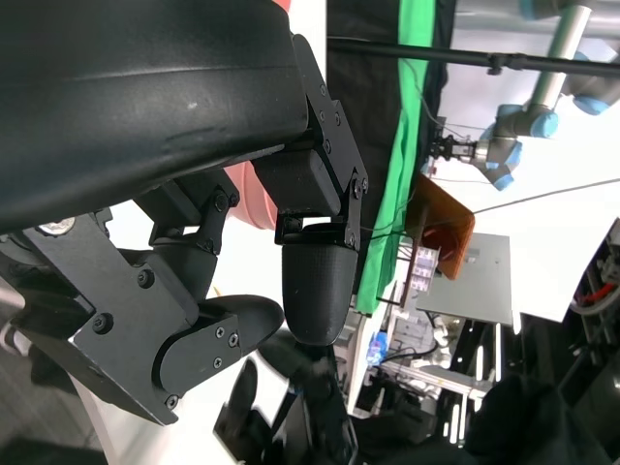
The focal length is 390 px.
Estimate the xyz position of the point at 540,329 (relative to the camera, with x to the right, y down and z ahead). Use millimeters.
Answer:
(3015, 1305, 5108)

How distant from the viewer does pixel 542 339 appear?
16.513 feet

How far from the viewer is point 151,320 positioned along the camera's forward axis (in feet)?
0.292

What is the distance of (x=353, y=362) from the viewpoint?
1449 millimetres

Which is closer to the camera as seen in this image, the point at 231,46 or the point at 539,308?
the point at 231,46

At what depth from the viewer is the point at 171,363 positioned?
0.093 metres

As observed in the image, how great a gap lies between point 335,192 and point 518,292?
8.986 feet

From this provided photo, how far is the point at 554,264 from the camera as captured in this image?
2297mm

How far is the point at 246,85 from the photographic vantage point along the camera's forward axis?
0.076m

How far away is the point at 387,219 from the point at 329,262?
93.6 cm

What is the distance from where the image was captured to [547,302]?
2.473 m

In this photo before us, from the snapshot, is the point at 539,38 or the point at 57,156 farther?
the point at 539,38

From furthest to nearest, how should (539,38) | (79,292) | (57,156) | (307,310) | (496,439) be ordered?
(539,38) > (496,439) > (307,310) > (79,292) > (57,156)

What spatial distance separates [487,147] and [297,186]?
1.321 metres

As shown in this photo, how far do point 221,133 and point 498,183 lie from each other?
1646mm

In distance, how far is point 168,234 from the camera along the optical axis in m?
0.129

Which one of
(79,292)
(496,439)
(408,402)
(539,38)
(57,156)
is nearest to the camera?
(57,156)

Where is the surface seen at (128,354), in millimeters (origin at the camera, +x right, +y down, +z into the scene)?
(-41, 27, 84)

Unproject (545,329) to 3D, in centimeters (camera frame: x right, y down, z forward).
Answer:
(308.5, 130.2, 509.2)

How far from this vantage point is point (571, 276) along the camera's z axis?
2310 mm

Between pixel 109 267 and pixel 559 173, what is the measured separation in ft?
7.711

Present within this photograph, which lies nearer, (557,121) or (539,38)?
(557,121)

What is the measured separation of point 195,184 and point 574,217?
244.6 centimetres
